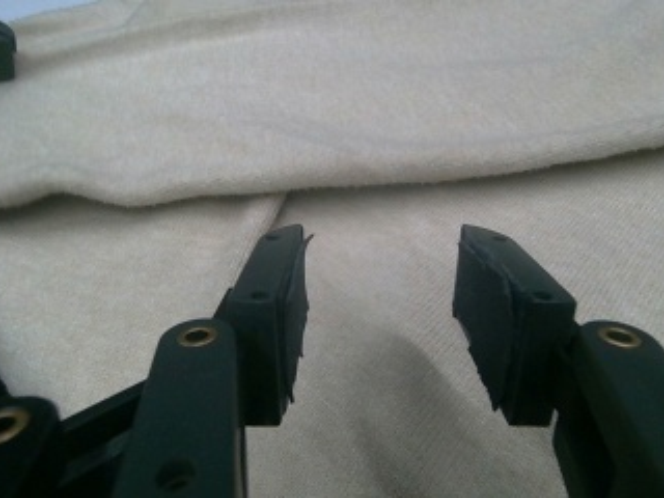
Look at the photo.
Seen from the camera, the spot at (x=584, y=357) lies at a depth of 0.066 metres.
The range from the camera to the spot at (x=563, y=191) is 0.154 metres.
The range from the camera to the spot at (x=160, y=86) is 0.221 metres.
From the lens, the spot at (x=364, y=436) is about 0.109 metres away.
